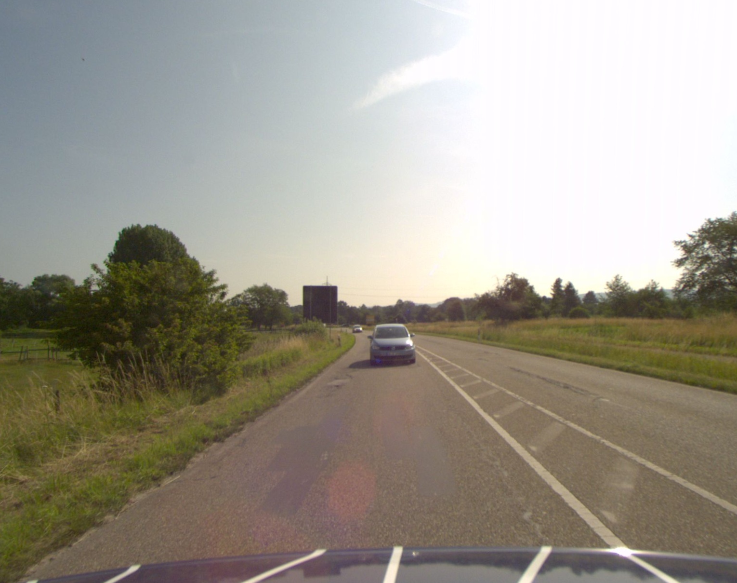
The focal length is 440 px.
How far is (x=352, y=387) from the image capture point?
11917 mm

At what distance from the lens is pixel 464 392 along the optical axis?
32.9 ft

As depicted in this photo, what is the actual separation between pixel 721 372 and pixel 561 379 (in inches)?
185

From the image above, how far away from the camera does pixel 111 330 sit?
418 inches

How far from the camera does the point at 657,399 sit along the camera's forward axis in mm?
8153

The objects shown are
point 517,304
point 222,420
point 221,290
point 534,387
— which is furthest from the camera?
point 517,304

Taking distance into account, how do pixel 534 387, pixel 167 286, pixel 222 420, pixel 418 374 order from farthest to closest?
pixel 418 374, pixel 167 286, pixel 534 387, pixel 222 420

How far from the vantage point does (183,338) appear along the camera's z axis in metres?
10.6

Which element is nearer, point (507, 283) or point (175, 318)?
point (175, 318)

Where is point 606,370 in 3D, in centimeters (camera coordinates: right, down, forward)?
(707, 235, 1239)

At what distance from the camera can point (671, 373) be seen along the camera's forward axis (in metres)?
11.4

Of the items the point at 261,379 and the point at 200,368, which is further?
the point at 261,379

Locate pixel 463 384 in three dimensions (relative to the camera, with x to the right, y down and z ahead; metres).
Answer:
(2.51, 2.47, 11.27)

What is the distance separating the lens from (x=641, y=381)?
1033 cm

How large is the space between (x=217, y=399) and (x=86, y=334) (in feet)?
11.7

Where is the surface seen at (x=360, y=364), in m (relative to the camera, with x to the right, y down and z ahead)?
(-0.31, 3.13, 18.48)

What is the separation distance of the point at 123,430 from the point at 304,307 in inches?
1285

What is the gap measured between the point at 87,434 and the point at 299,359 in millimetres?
14202

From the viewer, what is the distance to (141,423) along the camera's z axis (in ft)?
26.5

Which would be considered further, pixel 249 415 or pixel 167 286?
pixel 167 286

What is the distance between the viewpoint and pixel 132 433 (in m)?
7.79

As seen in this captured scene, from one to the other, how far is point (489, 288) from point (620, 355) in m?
39.8

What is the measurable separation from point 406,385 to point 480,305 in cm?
5011
